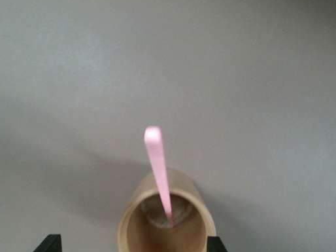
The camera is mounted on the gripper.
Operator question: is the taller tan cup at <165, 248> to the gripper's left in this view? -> no
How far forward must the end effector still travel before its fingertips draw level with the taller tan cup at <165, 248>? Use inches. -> ~4 in
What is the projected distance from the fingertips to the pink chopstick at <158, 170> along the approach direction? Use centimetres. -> ~5 cm
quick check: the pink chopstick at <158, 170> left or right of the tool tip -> right
